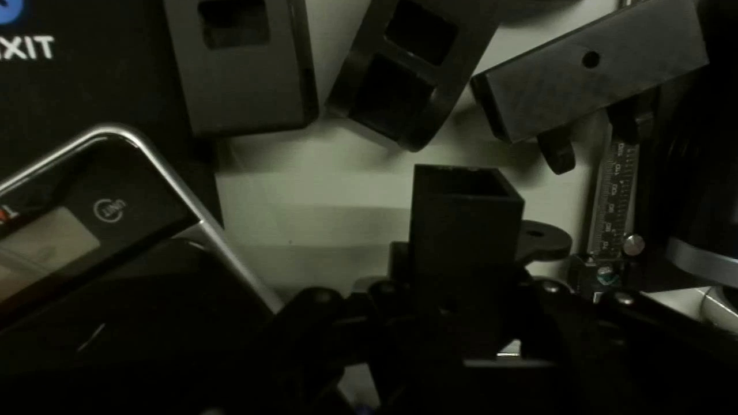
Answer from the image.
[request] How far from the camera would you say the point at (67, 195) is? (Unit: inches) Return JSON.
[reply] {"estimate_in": 6.6}
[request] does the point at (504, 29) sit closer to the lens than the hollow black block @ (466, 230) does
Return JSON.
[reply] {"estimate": false}
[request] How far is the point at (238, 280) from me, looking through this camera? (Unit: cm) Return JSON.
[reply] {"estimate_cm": 19.1}
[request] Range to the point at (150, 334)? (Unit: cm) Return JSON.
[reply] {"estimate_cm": 19.2}
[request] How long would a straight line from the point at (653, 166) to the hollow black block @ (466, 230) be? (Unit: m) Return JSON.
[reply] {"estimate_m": 0.127}
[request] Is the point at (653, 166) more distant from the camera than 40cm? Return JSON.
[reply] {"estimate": false}
